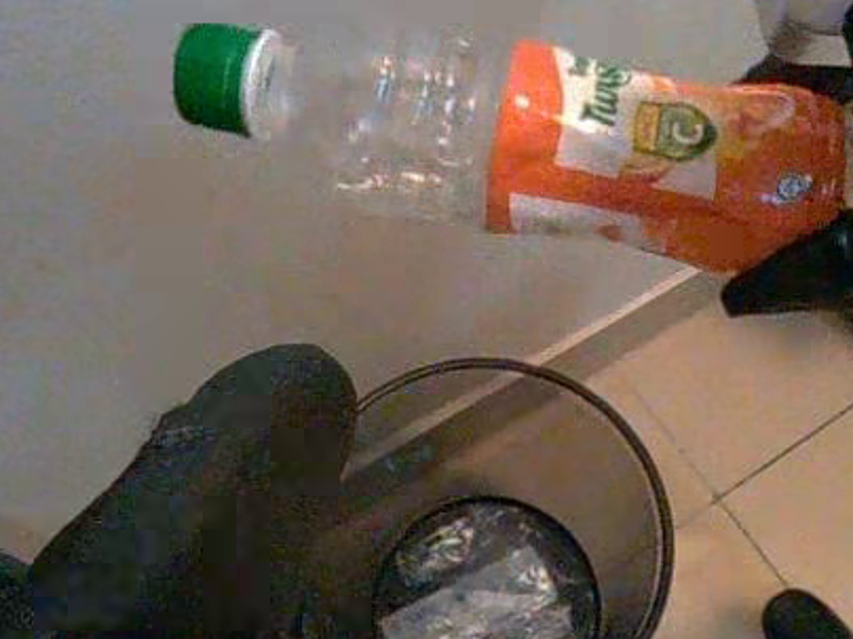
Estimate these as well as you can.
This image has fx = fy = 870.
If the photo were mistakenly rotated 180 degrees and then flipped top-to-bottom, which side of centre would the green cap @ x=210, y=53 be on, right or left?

Right

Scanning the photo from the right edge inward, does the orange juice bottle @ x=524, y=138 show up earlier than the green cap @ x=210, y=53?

Yes

